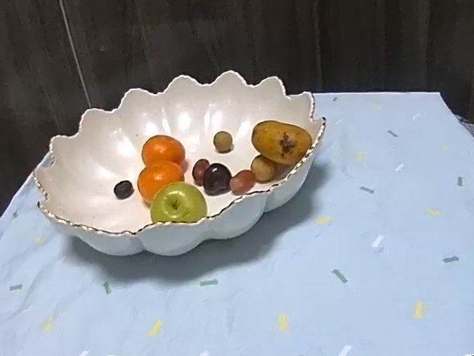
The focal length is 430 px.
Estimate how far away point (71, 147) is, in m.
0.406
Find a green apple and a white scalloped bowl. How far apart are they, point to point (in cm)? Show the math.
Green apple: pixel (177, 200), depth: about 33.3 cm
White scalloped bowl: pixel (81, 172), depth: about 40.8 cm
Gap across the image: about 13.7 cm
Depth gap = 40.8 - 33.3 = 7.5 cm
Straight-line distance = sqrt(gap across the image^2 + depth gap^2) = sqrt(13.7^2 + 7.5^2) = 15.6 cm
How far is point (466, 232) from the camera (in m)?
0.339
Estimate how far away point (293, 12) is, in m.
0.693
